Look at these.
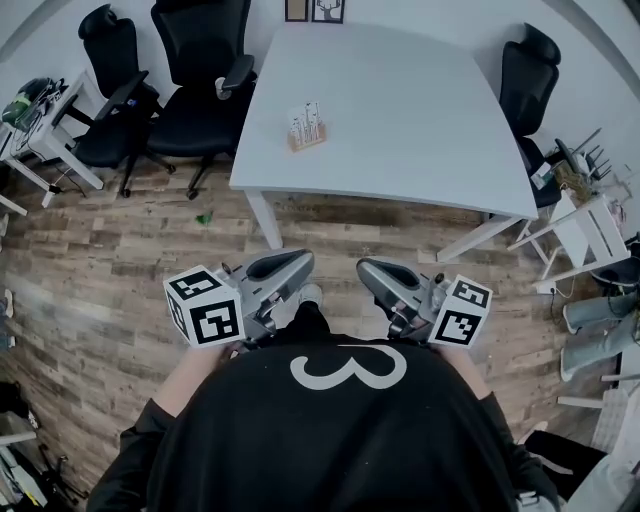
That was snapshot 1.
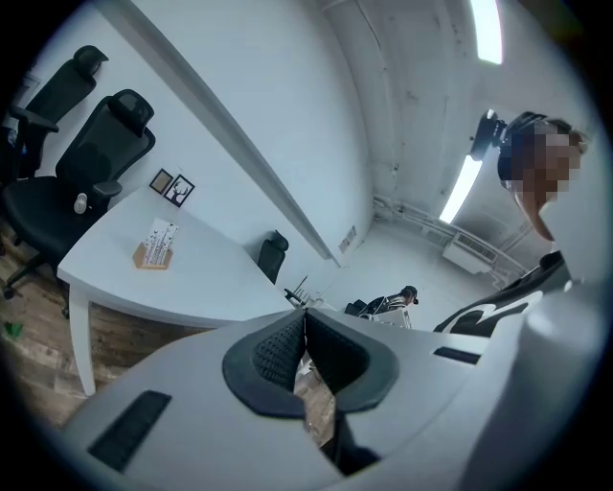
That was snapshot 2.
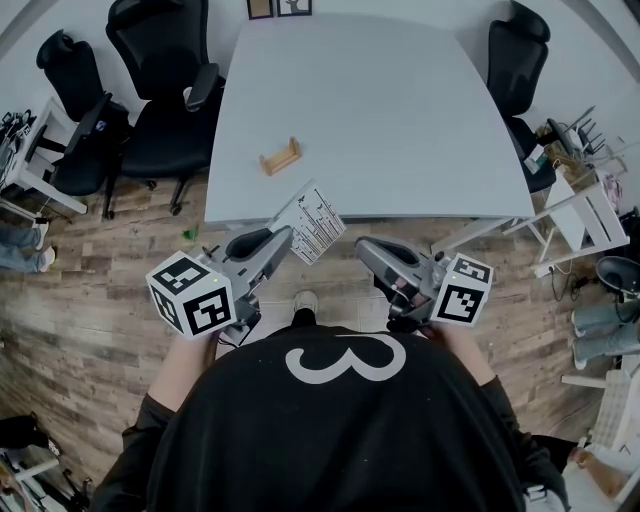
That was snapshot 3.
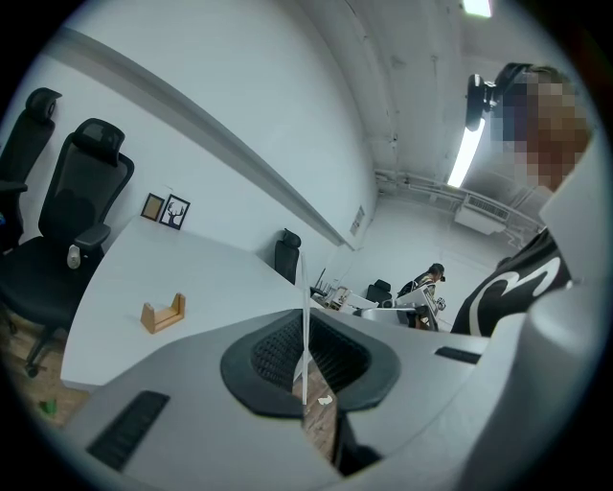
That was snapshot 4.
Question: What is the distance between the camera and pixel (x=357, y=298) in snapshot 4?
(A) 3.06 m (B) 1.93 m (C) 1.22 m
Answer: C

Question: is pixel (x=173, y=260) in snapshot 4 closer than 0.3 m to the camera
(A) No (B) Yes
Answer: A

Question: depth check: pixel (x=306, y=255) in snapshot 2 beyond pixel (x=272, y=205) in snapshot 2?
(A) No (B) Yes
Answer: B

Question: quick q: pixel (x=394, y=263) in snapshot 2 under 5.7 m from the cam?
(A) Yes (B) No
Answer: A

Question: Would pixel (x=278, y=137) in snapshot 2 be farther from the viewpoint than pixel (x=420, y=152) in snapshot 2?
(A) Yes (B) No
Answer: B

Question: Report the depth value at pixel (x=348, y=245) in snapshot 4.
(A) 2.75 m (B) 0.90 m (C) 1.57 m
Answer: A

